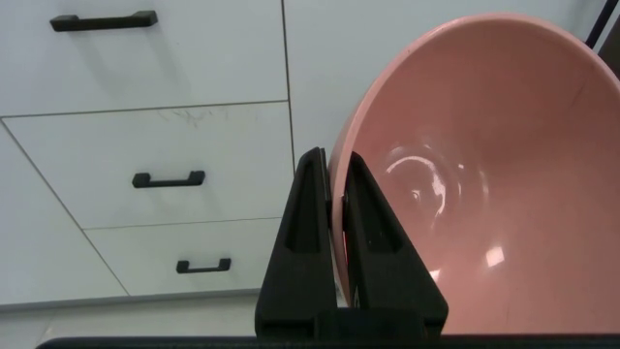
The distance between the lens and the pink bowl at (484, 166) is eighteen centimetres.
Point (127, 166) appears at a camera distance of forty-seven centimetres.
The straight-line distance between point (178, 330) and the pink bowl at (484, 166) is seventy-seven centimetres.
Point (599, 187) sits sixteen centimetres from the camera.
Going straight from point (599, 187) to point (323, 123) covers thirty-two centimetres.
